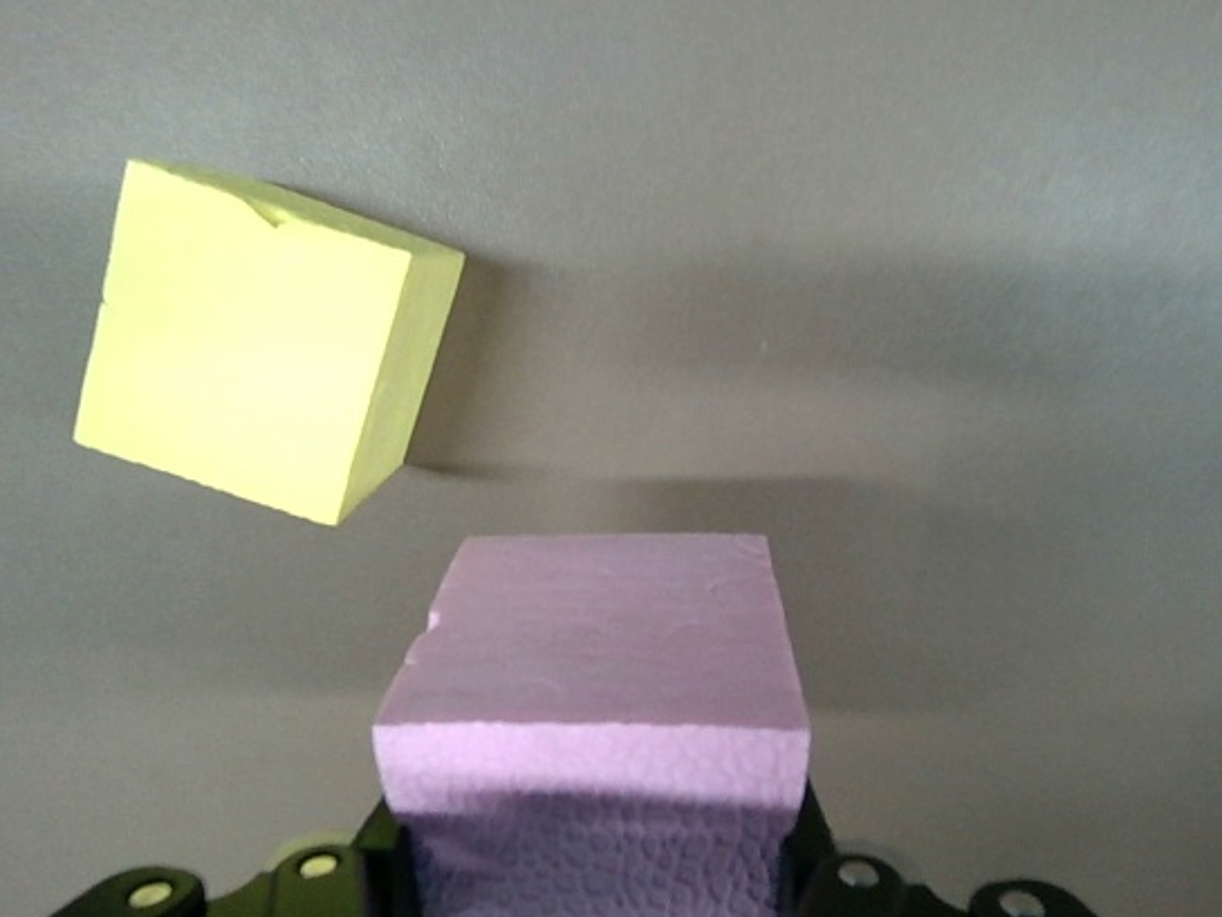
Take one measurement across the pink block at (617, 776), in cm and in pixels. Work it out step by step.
Actual size ≈ 5.9 cm
Opposite edges: (382, 776), (803, 776)
Size in the image = 803 − 382 = 421 px
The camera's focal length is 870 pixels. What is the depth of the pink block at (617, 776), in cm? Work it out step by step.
Distance = focal length × actual size ÷ size in the image = 870 × 5.9 ÷ 421 = 12.2 cm
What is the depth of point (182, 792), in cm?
27.7
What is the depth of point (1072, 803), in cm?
28.6
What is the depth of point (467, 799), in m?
0.123
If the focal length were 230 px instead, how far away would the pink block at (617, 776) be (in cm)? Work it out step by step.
Distance = focal length × actual size ÷ size in the image = 230 × 5.9 ÷ 421 = 3.2 cm
